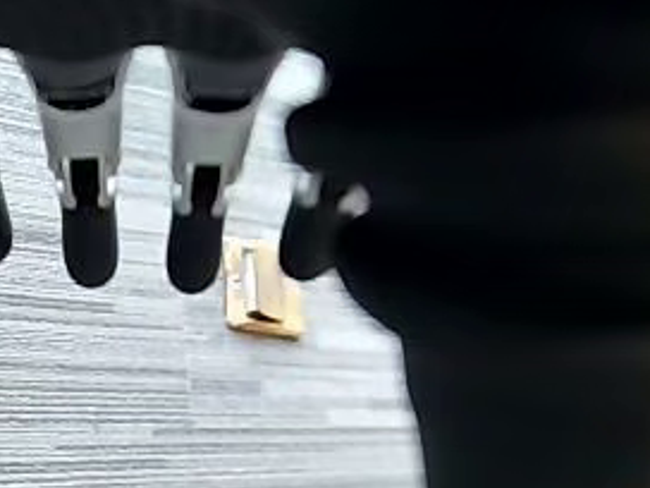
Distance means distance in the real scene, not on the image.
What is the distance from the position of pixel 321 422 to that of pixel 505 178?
84.7cm

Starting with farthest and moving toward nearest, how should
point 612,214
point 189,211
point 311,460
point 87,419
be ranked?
point 311,460 → point 87,419 → point 189,211 → point 612,214

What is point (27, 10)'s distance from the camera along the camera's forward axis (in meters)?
0.086

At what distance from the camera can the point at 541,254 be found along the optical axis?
0.188 feet

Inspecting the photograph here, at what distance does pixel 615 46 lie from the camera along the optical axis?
51 millimetres

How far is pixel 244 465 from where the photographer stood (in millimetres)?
785

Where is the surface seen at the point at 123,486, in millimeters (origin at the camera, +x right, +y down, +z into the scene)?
(-194, 233, 682)

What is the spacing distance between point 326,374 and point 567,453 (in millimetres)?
858

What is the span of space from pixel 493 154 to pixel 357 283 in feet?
0.060

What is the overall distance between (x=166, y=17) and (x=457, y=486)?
0.062m

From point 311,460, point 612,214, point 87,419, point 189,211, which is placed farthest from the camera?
point 311,460

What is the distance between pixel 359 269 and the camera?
68mm

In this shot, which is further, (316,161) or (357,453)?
(357,453)

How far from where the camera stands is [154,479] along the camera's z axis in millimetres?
706

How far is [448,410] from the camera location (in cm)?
6.3

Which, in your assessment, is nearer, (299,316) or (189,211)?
(189,211)

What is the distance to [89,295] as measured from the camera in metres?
0.723

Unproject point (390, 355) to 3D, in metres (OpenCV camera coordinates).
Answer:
(0.085, 0.145, 0.988)

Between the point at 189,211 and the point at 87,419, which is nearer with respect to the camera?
the point at 189,211

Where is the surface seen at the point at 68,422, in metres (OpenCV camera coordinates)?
(-0.241, 0.165, 0.667)

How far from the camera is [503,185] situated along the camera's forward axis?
0.183ft

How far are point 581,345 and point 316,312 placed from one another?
2.852 feet

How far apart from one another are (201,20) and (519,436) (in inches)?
2.31
